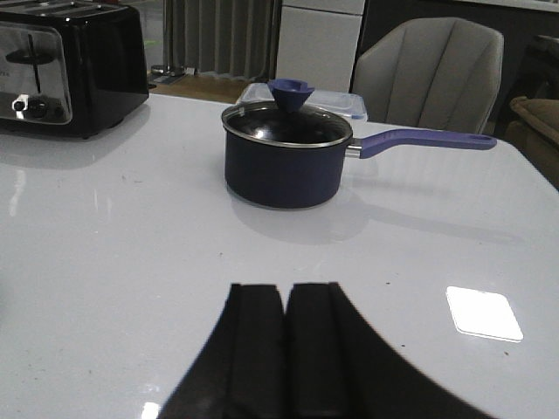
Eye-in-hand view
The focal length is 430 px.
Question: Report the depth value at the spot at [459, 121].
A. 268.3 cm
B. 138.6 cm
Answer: B.

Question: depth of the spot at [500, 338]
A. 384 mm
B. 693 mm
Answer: A.

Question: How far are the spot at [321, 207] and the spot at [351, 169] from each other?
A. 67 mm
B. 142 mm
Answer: B.

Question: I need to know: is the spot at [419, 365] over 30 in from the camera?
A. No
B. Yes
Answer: A.

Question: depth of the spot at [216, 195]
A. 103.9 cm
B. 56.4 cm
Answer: B.

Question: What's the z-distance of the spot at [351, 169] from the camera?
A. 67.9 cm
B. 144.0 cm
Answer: A.

